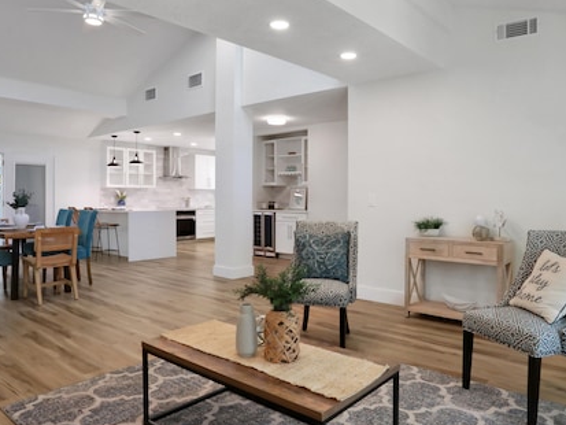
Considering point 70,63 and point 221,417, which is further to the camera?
point 70,63

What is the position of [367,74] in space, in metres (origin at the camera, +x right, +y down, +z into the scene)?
(0.92, -1.49, 4.71)

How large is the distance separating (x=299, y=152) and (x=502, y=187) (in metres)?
5.09

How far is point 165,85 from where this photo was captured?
26.6 ft

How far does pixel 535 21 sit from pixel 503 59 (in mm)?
403

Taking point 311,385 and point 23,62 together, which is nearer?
point 311,385

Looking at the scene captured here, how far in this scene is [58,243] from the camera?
17.5ft

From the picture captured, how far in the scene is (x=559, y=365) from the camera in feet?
10.4

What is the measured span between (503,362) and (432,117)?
2.48 metres

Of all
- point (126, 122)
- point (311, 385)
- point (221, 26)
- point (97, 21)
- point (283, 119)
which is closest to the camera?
point (311, 385)

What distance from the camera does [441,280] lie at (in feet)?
14.9

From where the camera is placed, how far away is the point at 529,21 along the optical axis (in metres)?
3.88

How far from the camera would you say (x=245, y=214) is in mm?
6552

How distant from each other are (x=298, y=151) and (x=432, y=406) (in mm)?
6721

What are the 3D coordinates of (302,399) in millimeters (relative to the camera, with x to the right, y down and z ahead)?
(78, 718, 1734)

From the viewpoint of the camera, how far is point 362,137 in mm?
5098

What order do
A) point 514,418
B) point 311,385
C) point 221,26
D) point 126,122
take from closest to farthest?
point 311,385
point 514,418
point 221,26
point 126,122

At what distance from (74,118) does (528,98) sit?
29.0 ft

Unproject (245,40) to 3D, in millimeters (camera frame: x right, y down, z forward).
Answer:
(-308, -1463, 3757)

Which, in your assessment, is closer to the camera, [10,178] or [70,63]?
[70,63]

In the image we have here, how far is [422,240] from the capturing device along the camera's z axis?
4.28 metres

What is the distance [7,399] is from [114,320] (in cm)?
168

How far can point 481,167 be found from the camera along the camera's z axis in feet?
13.8
